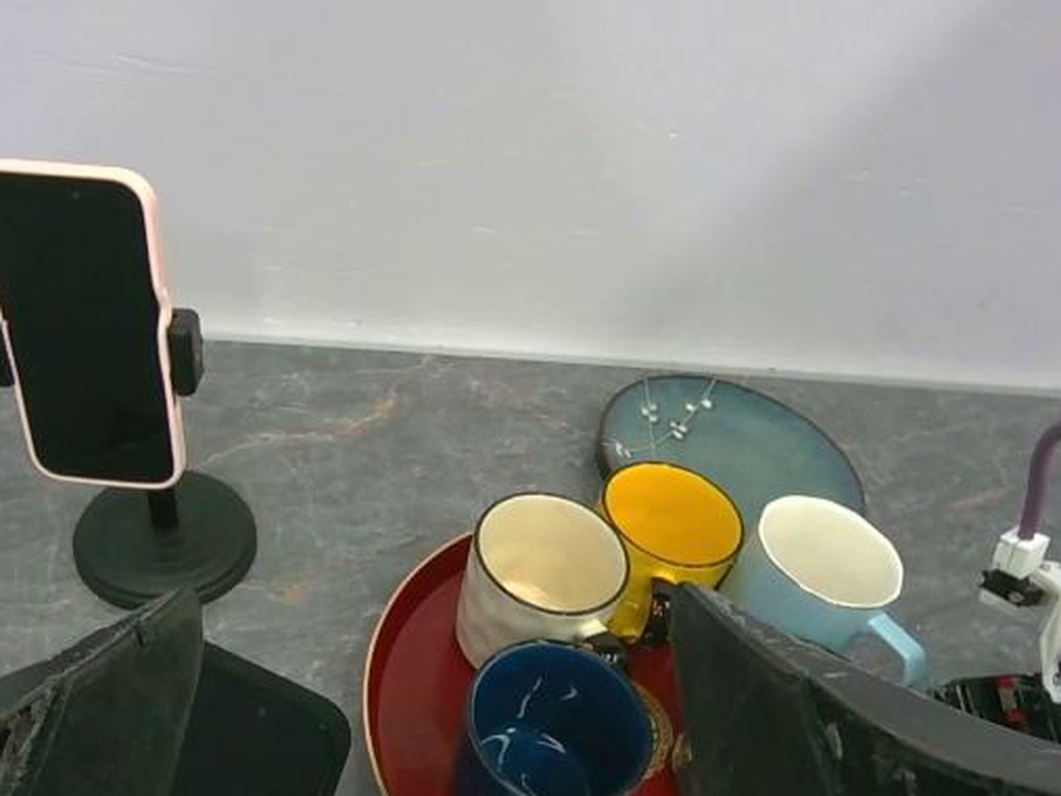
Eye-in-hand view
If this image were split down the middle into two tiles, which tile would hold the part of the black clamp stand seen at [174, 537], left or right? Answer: Left.
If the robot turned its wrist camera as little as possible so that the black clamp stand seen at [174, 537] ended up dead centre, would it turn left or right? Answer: Left.
